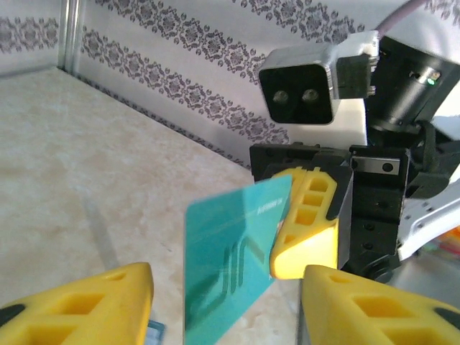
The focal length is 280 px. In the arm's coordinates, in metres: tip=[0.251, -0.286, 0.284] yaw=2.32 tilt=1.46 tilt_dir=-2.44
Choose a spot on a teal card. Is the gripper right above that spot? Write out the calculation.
Teal card: at (231, 226)
Spot straight below the gripper: (219, 289)
Offset right in the picture ≈ -0.001 m
Offset up in the picture ≈ 0.016 m
Picture right, in the arm's axes = (cos(yaw), sin(yaw)) = (cos(2.32), sin(2.32)) = (-0.681, 0.732)
Picture up, in the arm's axes = (-sin(yaw), cos(yaw)) = (-0.732, -0.681)
Move = offset right · picture right + offset up · picture up = -0.001 · (-0.681, 0.732) + 0.016 · (-0.732, -0.681) = (-0.011, -0.012) m
New position = tip + move = (0.251, -0.286) + (-0.011, -0.012) = (0.240, -0.298) m
Length of the move = √((-0.011)² + (-0.012)²) = 0.016 m
Lined up (within 0.02 m)? 0.016 < 0.02, so yes
